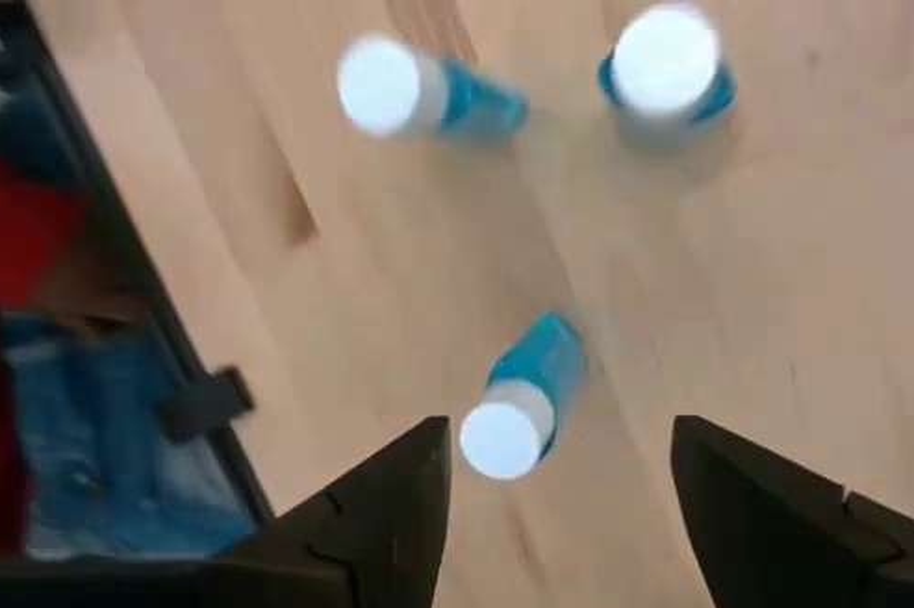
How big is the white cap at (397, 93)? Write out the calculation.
True size ≈ 2.7 cm
Edges: (340, 65), (441, 116)
Apparent size = √((441 - 340)² + (116 - 65)²) = 113 px
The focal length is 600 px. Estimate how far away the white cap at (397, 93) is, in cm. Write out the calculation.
Depth = focal length × true size / apparent size = 600 × 2.7 / 113 = 14.3 cm
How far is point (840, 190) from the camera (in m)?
0.206
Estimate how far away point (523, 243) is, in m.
0.240
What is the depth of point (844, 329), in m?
0.217
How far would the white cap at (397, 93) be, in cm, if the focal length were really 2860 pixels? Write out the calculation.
Depth = focal length × true size / apparent size = 2860 × 2.7 / 113 = 68.3 cm
